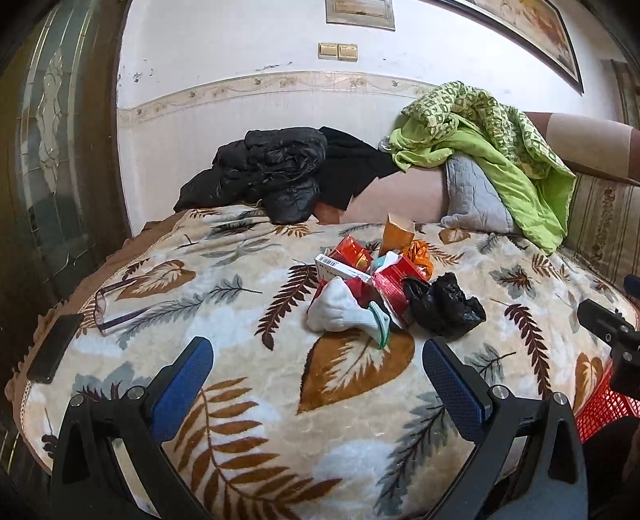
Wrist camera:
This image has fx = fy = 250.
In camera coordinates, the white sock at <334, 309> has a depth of 27 cm.
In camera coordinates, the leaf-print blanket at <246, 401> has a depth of 20 cm.
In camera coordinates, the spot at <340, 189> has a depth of 77 cm.
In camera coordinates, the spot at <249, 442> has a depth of 16 cm.
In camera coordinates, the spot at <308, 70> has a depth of 83 cm.
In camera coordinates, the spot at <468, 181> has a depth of 69 cm.
